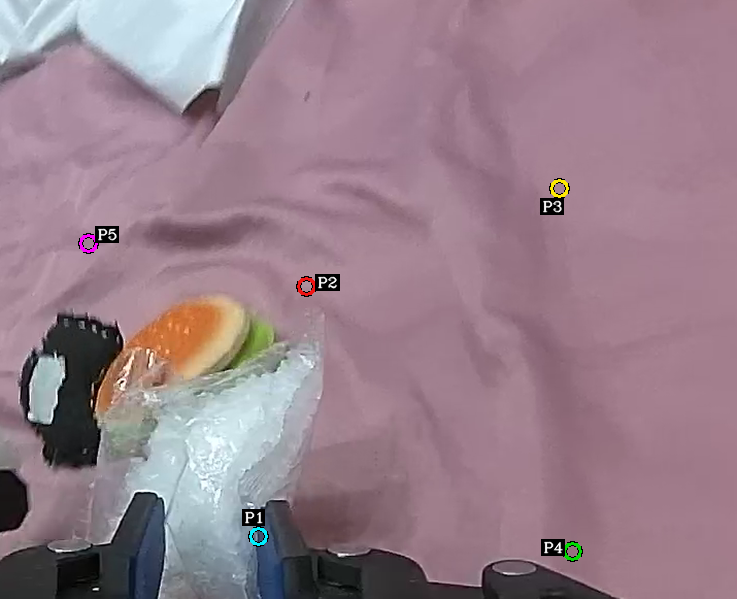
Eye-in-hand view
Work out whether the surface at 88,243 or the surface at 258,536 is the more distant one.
surface at 88,243

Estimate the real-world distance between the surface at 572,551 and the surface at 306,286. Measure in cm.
13.9

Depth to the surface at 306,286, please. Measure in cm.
26.7

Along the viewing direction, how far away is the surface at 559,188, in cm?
24.1

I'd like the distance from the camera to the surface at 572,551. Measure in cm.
16.3

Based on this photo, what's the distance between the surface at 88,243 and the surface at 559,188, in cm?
22.9

